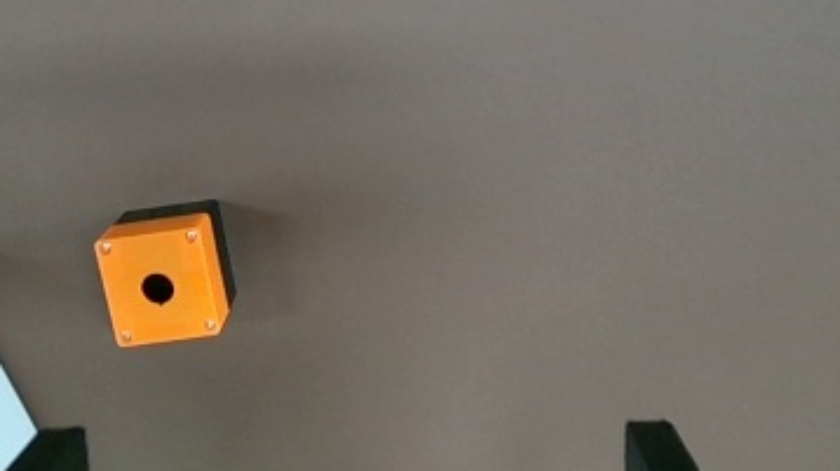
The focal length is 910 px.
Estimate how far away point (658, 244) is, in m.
0.671
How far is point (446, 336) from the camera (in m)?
0.687
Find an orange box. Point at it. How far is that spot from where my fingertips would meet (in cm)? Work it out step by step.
Where the fingertips would meet: pixel (358, 439), depth: about 16.4 cm
Orange box: pixel (165, 263), depth: about 60.9 cm
Ahead = object depth - fingertip depth = 60.9 - 16.4 = 44.5 cm
Right of the fingertips: about -15.9 cm
Down from the fingertips: about 4.4 cm
Total distance = sqrt(ahead^2 + right^2 + down^2) = sqrt(44.5^2 + (-15.9)^2 + 4.4^2) = 47.5 cm
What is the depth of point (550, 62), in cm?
64.2
